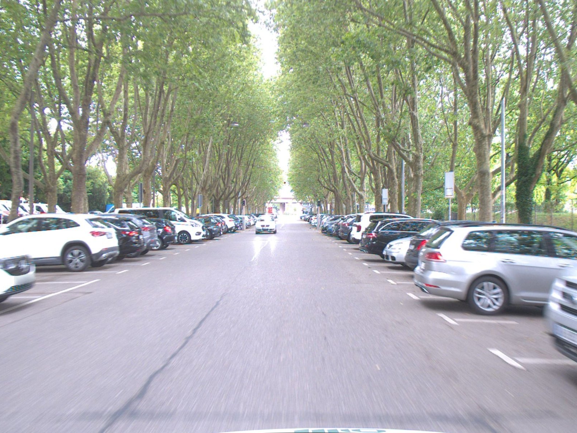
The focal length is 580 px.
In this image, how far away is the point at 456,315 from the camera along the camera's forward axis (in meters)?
9.11

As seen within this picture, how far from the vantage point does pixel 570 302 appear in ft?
17.4

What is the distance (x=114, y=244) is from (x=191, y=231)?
46.7 ft

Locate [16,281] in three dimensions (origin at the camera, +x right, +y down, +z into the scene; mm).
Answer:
(-4304, 976, 9387)

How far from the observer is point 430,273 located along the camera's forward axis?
9684mm

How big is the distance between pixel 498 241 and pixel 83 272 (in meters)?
11.4

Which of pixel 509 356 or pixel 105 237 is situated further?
pixel 105 237

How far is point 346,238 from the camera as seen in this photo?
3206cm

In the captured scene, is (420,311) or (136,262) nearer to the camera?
(420,311)

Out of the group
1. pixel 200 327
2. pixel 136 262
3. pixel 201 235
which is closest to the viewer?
pixel 200 327

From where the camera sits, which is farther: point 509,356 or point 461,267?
point 461,267

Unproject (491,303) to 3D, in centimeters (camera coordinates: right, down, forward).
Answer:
(330, 135, 937)

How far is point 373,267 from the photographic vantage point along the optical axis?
1764 cm

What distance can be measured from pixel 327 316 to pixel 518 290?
3.15 metres

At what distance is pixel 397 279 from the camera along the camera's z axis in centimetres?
1433

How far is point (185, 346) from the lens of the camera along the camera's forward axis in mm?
6842

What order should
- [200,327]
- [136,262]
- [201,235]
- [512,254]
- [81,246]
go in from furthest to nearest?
[201,235] > [136,262] > [81,246] > [512,254] > [200,327]

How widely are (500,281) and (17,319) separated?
7.51 m

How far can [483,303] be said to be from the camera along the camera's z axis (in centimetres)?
934

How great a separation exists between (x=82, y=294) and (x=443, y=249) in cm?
690

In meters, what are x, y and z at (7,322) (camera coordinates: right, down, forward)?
(-4.13, 1.48, 8.72)

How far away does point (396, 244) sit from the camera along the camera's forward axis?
1732 centimetres

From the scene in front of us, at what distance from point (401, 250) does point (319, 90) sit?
1370 inches
